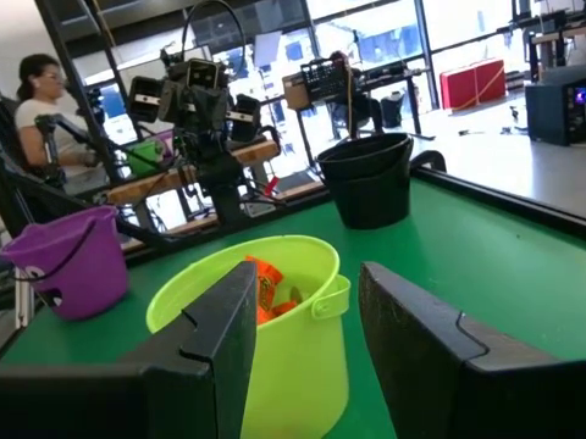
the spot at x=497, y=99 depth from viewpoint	165.6 inches.
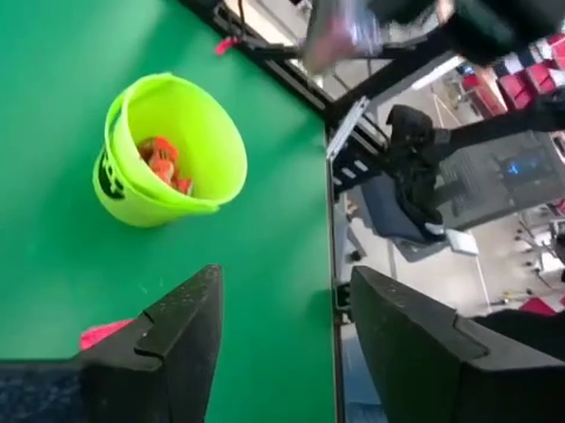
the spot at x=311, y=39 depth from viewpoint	7.8 inches.
